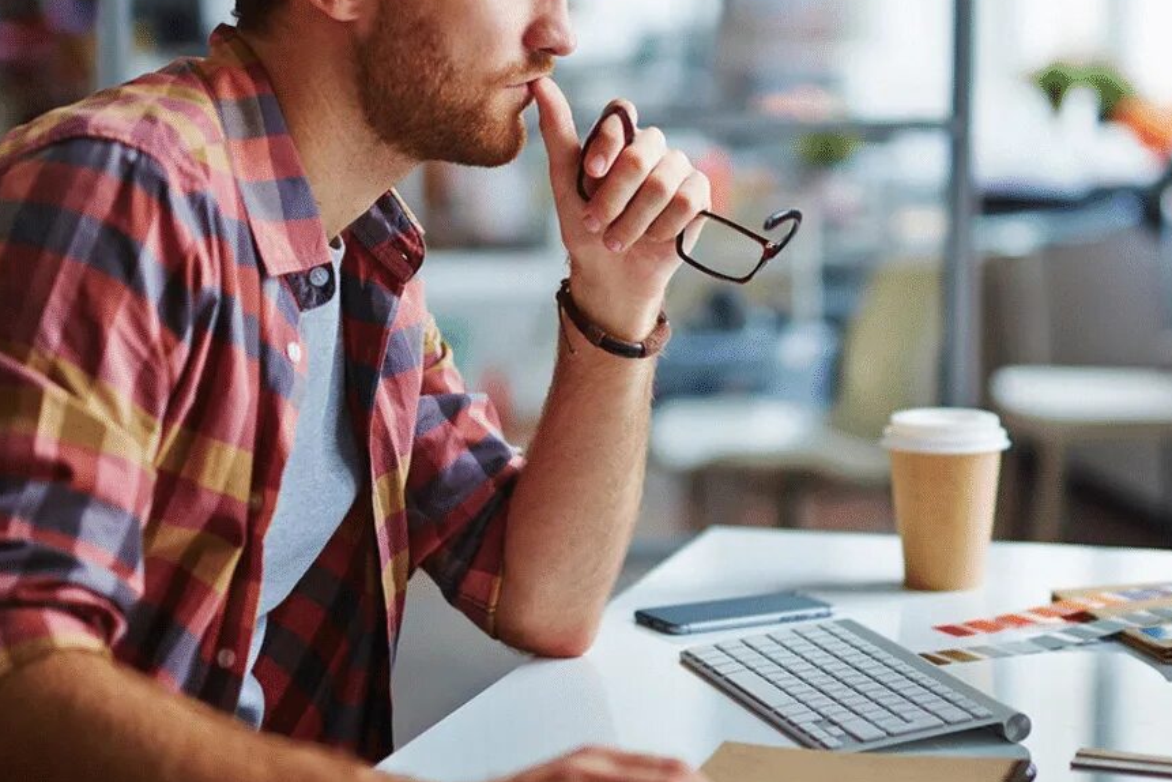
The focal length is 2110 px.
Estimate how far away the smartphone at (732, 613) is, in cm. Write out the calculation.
Edge pixels: (638, 624), (830, 602)
Real size parallel to the image plane ≈ 14.1 cm
Apparent size = √((830 - 638)² + (624 - 602)²) = 193 px
Distance from the camera = focal length · real size / apparent size = 2110 · 14.1 / 193 = 154.2 cm
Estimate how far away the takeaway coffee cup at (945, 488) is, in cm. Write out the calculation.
Edge pixels: (945, 406), (945, 591)
Real size parallel to the image plane ≈ 14.4 cm
Apparent size = 591 - 406 = 185 px
Distance from the camera = focal length · real size / apparent size = 2110 · 14.4 / 185 = 164.2 cm
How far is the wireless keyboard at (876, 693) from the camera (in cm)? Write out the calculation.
Edge pixels: (682, 654), (1029, 730)
Real size parallel to the image plane ≈ 22.4 cm
Apparent size = √((1029 - 682)² + (730 - 654)²) = 355 px
Distance from the camera = focal length · real size / apparent size = 2110 · 22.4 / 355 = 133.1 cm
